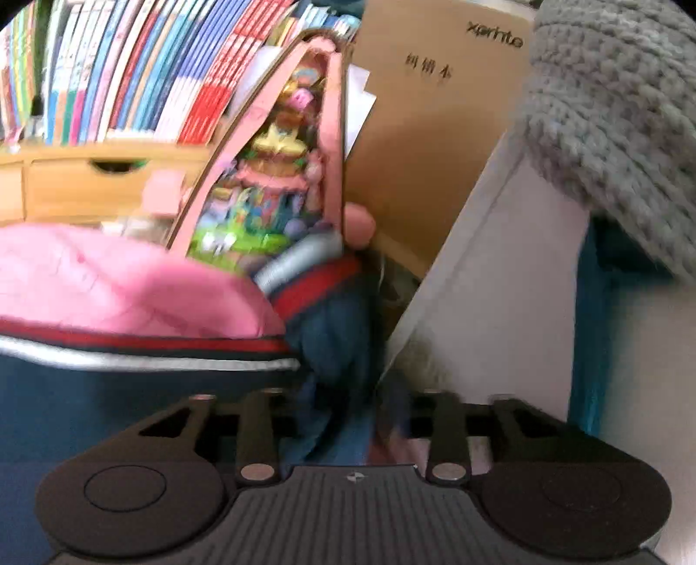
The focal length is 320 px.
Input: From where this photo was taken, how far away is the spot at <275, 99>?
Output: 17.6 cm
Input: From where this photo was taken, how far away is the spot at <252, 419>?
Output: 7.5 cm
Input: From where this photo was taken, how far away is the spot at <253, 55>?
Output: 25.9 cm
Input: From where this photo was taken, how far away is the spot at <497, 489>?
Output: 4.8 cm
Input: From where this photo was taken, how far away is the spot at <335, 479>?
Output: 5.5 cm
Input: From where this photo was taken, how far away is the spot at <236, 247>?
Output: 23.4 cm
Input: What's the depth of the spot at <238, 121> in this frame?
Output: 17.6 cm
